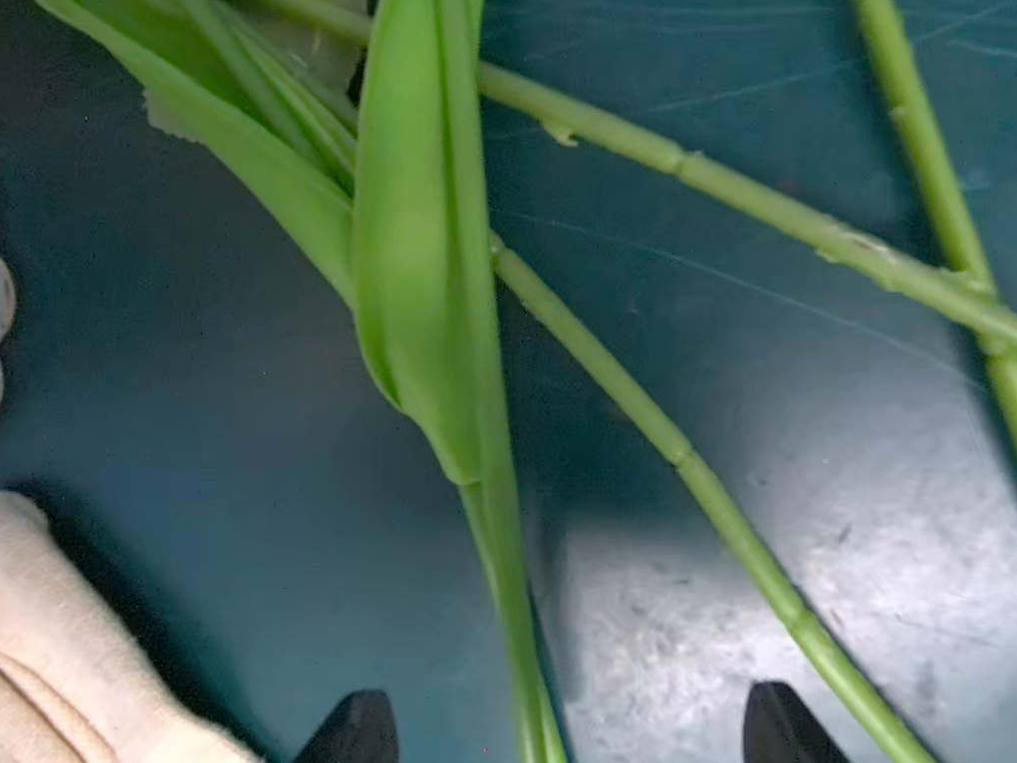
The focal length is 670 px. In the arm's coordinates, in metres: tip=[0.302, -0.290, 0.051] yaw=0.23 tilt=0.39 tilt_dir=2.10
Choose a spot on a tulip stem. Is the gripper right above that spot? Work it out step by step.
Tulip stem: pixel (507, 603)
Where the gripper would land: (596, 560)
Offset right in the picture ≈ -0.017 m
Offset up in the picture ≈ -0.006 m
Picture right, in the arm's axes = (cos(yaw), sin(yaw)) = (cos(0.23), sin(0.23)) = (0.974, 0.228)
Picture up, in the arm's axes = (-sin(yaw), cos(yaw)) = (-0.228, 0.974)
Move = offset right · picture right + offset up · picture up = -0.017 · (0.974, 0.228) + (-0.006) · (-0.228, 0.974) = (-0.015, -0.010) m
Target = tip + move = (0.302, -0.290) + (-0.015, -0.010) = (0.287, -0.300) m
Distance to move = √((-0.015)² + (-0.010)²) = 0.018 m
Lined up (within 0.02 m)? 0.018 < 0.02, so yes
